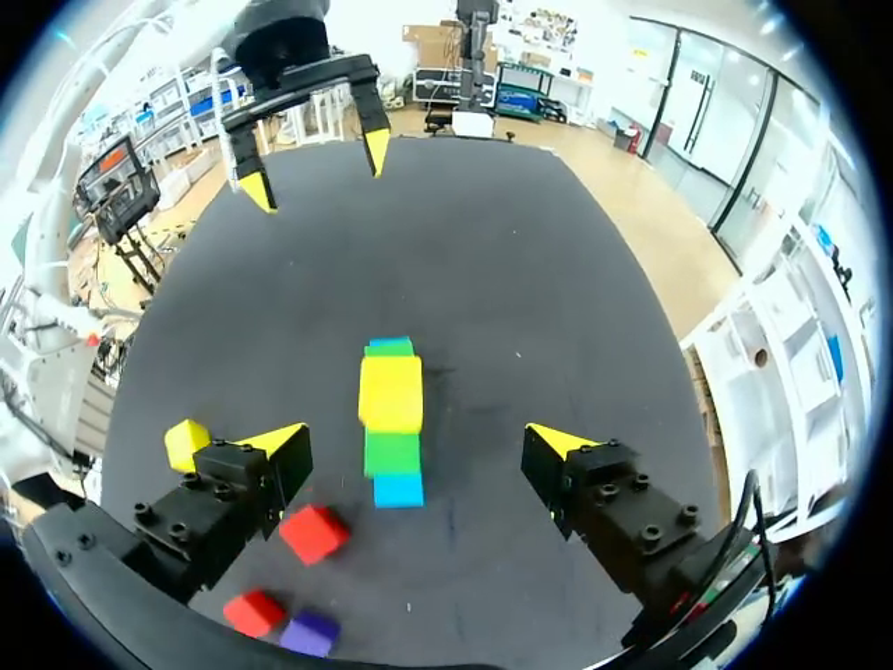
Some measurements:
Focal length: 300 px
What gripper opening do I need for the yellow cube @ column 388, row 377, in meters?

It measures about 0.029 m.

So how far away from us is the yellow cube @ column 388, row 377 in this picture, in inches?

The camera is 5.5 in from the yellow cube @ column 388, row 377.

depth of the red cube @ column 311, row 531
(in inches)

The depth is 5.5 in.

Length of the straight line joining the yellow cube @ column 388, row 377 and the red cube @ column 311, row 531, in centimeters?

About 11.6 cm, straight-line.

